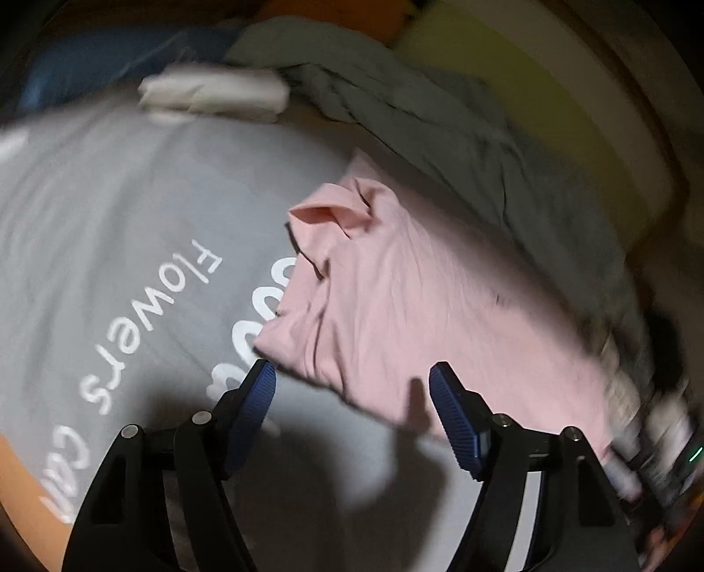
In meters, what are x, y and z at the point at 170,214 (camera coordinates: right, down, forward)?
(-0.109, -0.048, 0.132)

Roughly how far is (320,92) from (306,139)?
20.8cm

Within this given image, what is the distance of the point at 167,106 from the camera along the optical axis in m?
0.19

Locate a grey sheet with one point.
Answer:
(110, 211)

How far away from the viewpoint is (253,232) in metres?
0.16

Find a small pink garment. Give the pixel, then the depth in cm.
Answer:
(396,308), 16.3 cm

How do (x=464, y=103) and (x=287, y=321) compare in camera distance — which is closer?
(x=287, y=321)

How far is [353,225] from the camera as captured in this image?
0.587 ft

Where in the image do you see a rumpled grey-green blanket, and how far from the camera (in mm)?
(462, 145), 458 mm

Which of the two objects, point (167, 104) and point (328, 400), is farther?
point (167, 104)

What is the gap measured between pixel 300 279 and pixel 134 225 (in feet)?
0.35

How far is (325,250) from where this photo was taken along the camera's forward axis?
0.521 feet

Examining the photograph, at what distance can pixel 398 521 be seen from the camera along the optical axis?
0.10m

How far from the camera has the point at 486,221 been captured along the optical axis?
45.3cm

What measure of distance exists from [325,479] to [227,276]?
110 millimetres

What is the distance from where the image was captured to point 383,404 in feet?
0.41

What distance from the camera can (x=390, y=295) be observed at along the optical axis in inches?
6.47

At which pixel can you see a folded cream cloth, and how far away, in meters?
(216,94), 0.214 meters

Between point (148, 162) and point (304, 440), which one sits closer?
point (304, 440)

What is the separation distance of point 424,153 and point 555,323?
38.5cm

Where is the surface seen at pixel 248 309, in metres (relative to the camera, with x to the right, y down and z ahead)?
(-0.051, 0.008, 0.127)
